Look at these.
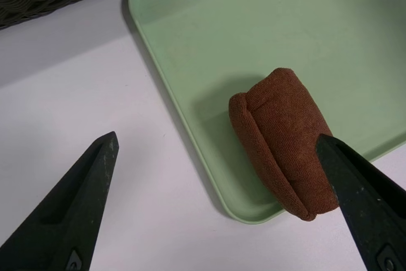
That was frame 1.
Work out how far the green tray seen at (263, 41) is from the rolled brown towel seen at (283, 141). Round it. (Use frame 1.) 13 cm
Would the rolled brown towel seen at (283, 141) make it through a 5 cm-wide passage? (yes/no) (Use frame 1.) no
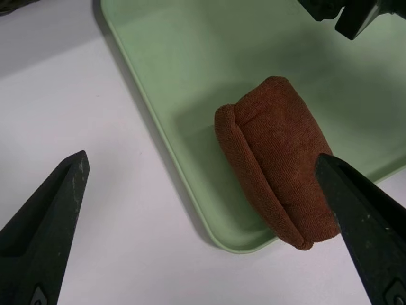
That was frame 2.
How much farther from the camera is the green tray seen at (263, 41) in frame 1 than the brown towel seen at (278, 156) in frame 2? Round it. 7 cm
